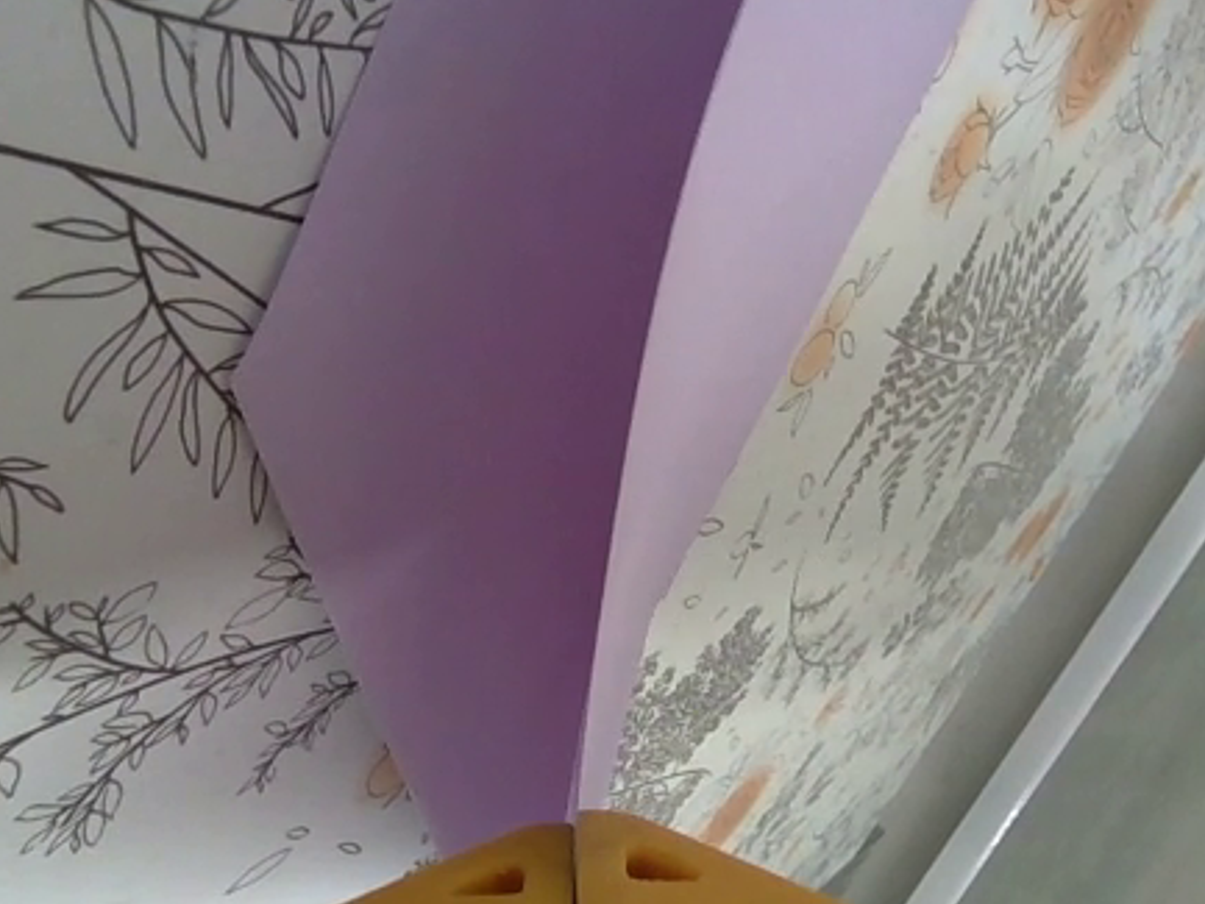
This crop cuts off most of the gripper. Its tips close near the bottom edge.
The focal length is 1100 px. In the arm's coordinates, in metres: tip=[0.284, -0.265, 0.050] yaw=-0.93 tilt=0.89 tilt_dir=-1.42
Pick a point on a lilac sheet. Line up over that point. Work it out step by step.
Lilac sheet: pixel (438, 379)
Where the gripper would land: (350, 673)
Error right in the image ~ 0.014 m
Error up in the image ~ 0.031 m
Image right, in the arm's axes = (cos(yaw), sin(yaw)) = (cos(-0.93), sin(-0.93)) = (0.598, -0.802)
Image up, in the arm's axes = (-sin(yaw), cos(yaw)) = (0.802, 0.598)
Move = error right * image right + error up * image up = 0.014 * (0.598, -0.802) + 0.031 * (0.802, 0.598) = (0.033, 0.007) m
Goal = tip + move = (0.284, -0.265) + (0.033, 0.007) = (0.317, -0.258) m
Distance to move = sqrt(0.033**2 + 0.007**2) = 0.034 m
Lined up already (within 0.02 m)? 0.034 >= 0.02, so no
